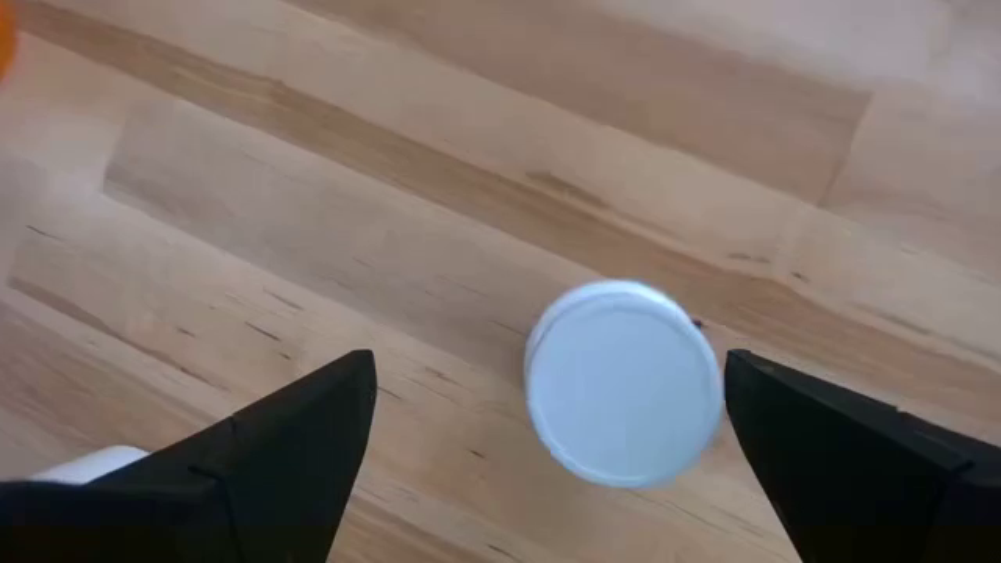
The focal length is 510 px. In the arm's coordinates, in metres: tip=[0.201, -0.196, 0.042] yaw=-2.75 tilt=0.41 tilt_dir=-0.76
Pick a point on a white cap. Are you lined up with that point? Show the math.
White cap: at (623, 385)
Going straight down, the gripper lands at: (559, 367)
Error right in the picture ≈ 0.013 m
Error up in the picture ≈ 0.000 m
Picture right, in the arm's axes = (cos(yaw), sin(yaw)) = (cos(-2.75), sin(-2.75)) = (-0.924, -0.382)
Picture up, in the arm's axes = (-sin(yaw), cos(yaw)) = (0.382, -0.924)
Move = error right × picture right + error up × picture up = 0.013 × (-0.924, -0.382) + 0.000 × (0.382, -0.924) = (-0.012, -0.005) m
New position = tip + move = (0.201, -0.196) + (-0.012, -0.005) = (0.189, -0.201) m
Distance to move = √((-0.012)² + (-0.005)²) = 0.013 m
Lined up (within 0.02 m)? 0.013 < 0.02, so yes
